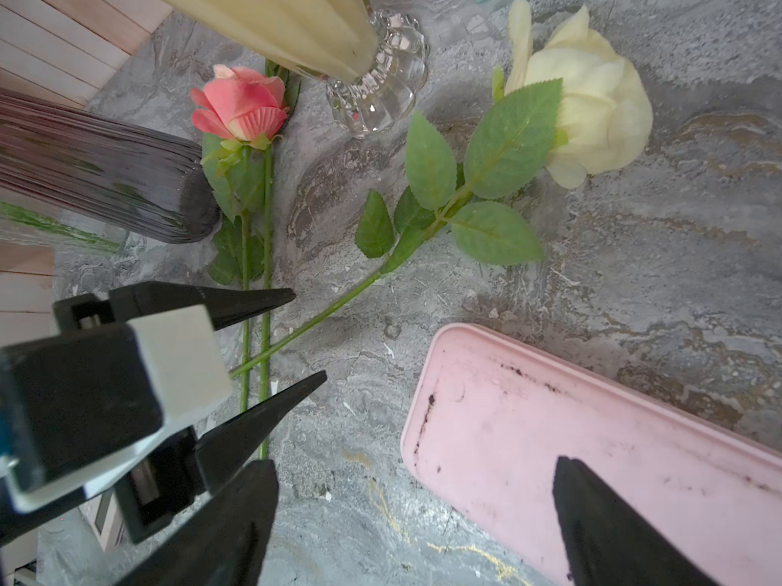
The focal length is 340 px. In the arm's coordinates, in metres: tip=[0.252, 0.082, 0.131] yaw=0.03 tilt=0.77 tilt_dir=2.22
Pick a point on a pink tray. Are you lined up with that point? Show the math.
Pink tray: pixel (769, 523)
Spot straight below the gripper: (511, 411)
Gap right in the image: about 0.095 m
Gap up in the image: about -0.029 m
Image right, in the arm's axes = (cos(yaw), sin(yaw)) = (cos(0.03), sin(0.03)) = (1.000, 0.030)
Image up, in the arm's axes = (-sin(yaw), cos(yaw)) = (-0.030, 1.000)
Move = gap right * image right + gap up * image up = 0.095 * (1.000, 0.030) + (-0.029) * (-0.030, 1.000) = (0.096, -0.026) m
Target = tip + move = (0.252, 0.082) + (0.096, -0.026) = (0.348, 0.056) m
Length of the move = sqrt(0.096^2 + (-0.026)^2) = 0.099 m
Lined up (within 0.02 m)? 0.099 >= 0.02, so no
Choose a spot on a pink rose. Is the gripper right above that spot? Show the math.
Pink rose: pixel (241, 101)
Spot straight below the gripper: (511, 411)
Gap right in the image: about -0.203 m
Gap up in the image: about 0.209 m
Image right, in the arm's axes = (cos(yaw), sin(yaw)) = (cos(0.03), sin(0.03)) = (1.000, 0.030)
Image up, in the arm's axes = (-sin(yaw), cos(yaw)) = (-0.030, 1.000)
Move = gap right * image right + gap up * image up = -0.203 * (1.000, 0.030) + 0.209 * (-0.030, 1.000) = (-0.209, 0.203) m
Target = tip + move = (0.252, 0.082) + (-0.209, 0.203) = (0.043, 0.285) m
Length of the move = sqrt((-0.209)^2 + 0.203^2) = 0.291 m
Lined up (within 0.02 m)? 0.291 >= 0.02, so no
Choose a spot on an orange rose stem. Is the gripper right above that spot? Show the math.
Orange rose stem: pixel (269, 153)
Spot straight below the gripper: (511, 411)
Gap right in the image: about -0.227 m
Gap up in the image: about 0.194 m
Image right, in the arm's axes = (cos(yaw), sin(yaw)) = (cos(0.03), sin(0.03)) = (1.000, 0.030)
Image up, in the arm's axes = (-sin(yaw), cos(yaw)) = (-0.030, 1.000)
Move = gap right * image right + gap up * image up = -0.227 * (1.000, 0.030) + 0.194 * (-0.030, 1.000) = (-0.233, 0.187) m
Target = tip + move = (0.252, 0.082) + (-0.233, 0.187) = (0.019, 0.269) m
Length of the move = sqrt((-0.233)^2 + 0.187^2) = 0.299 m
Lined up (within 0.02 m)? 0.299 >= 0.02, so no
